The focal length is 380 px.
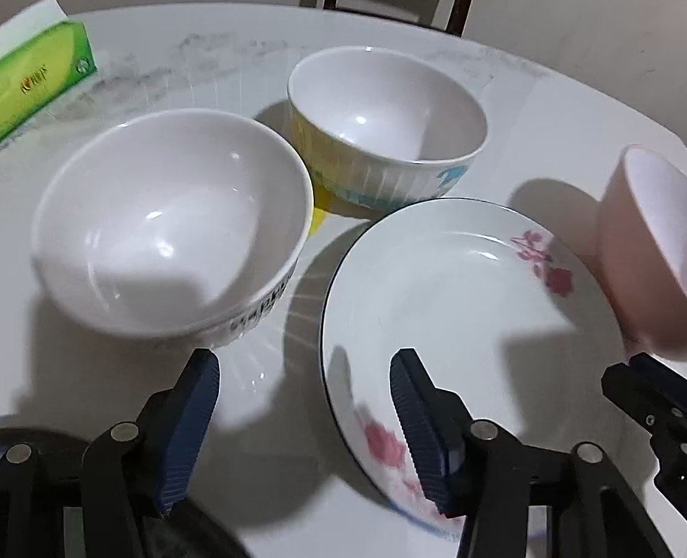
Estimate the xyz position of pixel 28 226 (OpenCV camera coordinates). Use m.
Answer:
(-0.196, -0.031, 0.177)

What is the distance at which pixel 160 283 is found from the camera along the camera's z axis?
6.92 inches

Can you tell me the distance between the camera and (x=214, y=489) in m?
0.136

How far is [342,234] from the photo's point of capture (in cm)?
21.3

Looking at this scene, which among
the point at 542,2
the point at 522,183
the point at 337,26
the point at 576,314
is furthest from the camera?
the point at 542,2

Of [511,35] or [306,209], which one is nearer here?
[306,209]

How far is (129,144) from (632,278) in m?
0.267

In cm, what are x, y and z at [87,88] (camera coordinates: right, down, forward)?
(-22.5, -16.8, 25.2)

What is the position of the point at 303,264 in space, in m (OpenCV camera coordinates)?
(-0.021, -0.008, 0.199)

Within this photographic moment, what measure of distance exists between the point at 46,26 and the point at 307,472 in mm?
382

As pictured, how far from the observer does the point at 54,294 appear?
4.05 inches

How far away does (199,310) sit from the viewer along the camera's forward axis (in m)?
0.173

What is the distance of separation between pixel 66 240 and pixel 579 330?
0.267m

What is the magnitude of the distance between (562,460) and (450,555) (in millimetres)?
105

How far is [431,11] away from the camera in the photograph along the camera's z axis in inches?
33.10

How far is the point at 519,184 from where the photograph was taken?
10.52 inches

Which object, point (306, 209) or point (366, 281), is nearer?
point (306, 209)

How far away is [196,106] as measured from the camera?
253 millimetres

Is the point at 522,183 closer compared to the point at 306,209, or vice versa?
the point at 306,209

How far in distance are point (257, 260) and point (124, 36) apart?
0.348 metres

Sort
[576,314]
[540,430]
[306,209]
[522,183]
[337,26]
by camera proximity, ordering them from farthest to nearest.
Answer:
[337,26] > [522,183] > [576,314] > [540,430] > [306,209]

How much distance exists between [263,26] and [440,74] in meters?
0.239

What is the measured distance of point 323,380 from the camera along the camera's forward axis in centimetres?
13.9
